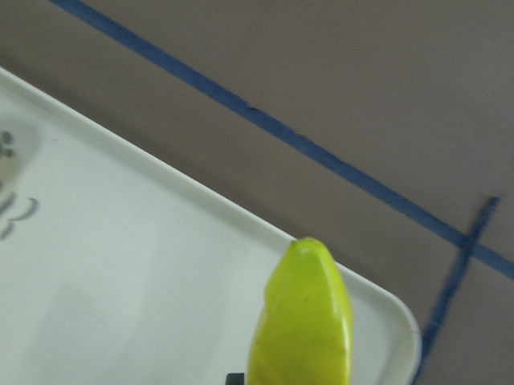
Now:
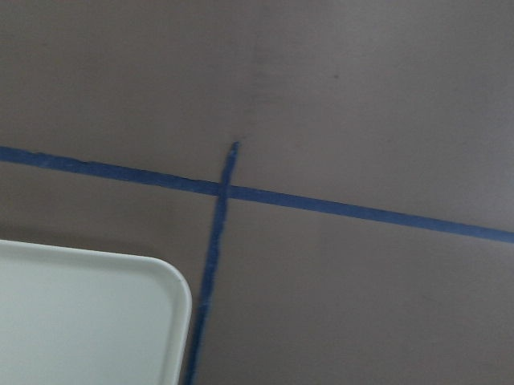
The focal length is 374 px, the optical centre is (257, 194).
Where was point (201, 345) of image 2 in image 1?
out of view
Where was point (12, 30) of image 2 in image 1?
[388, 48]
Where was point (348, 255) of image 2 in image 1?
out of view
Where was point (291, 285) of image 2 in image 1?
out of view
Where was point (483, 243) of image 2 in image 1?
out of view
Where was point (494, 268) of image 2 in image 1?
out of view
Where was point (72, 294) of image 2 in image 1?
[362, 339]
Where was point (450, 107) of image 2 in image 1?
out of view
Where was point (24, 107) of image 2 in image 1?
[376, 129]
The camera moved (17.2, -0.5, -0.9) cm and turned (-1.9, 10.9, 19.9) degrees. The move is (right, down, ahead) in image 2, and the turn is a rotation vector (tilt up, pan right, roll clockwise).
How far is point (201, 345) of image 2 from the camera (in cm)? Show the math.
Same point in image 1: out of view, so can't triangulate
Depth ≈ 28.0 cm
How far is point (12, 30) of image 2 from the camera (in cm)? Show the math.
Same point in image 1: (388, 48)
Lens distortion: small
Corrected for the turn = (388, 48) rotated by (1.9, -10.9, -19.9) degrees = (258, 16)
Parallax in x = 258 − 12 = 246 px
Pixels from centre = 258 − 257 = 1 px
Depth = (focal length × move right − pixels from centre × move ahead) ÷ parallax = (374 × 17.2 − 1 × (-0.9)) ÷ 246 = (6432.8 − (-0.9)) ÷ 246 = 6433.7 ÷ 246 = 26.2 cm
